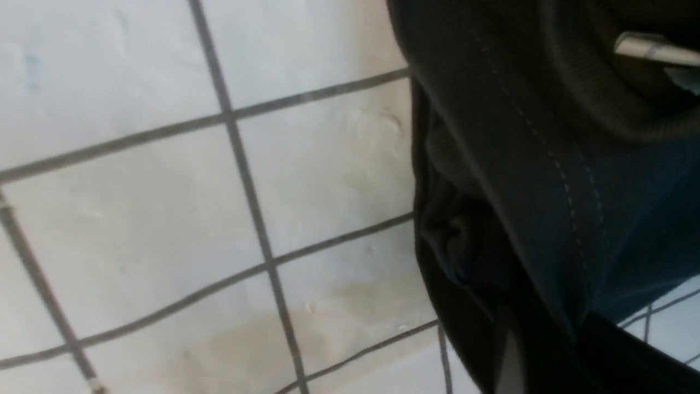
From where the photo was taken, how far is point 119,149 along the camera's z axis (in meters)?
0.105

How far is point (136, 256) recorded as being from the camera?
0.375ft

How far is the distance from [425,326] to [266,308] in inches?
2.11

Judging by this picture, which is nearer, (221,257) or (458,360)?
(221,257)

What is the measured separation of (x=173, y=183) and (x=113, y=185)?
0.012 metres

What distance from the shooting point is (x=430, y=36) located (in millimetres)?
115

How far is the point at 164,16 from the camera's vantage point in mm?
100

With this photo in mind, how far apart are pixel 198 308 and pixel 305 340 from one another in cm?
3.3

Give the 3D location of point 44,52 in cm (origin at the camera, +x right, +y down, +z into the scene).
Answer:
(-5.7, -2.7, 9.4)

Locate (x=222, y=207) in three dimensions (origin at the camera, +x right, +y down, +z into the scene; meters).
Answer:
(-0.030, 0.002, 0.118)

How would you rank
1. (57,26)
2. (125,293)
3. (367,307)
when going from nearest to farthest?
(57,26) → (125,293) → (367,307)

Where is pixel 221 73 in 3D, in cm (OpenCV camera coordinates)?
(-2.8, -2.7, 10.8)

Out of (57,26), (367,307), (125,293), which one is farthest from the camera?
(367,307)

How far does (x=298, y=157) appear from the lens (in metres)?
0.121

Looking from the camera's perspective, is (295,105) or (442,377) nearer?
(295,105)

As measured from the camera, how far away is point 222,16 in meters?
0.104

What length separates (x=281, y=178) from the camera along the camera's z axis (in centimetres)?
12.1

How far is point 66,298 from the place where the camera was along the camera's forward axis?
0.111 meters

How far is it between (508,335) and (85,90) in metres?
0.097

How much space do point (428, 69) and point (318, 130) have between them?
0.097ft

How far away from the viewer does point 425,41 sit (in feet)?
0.375
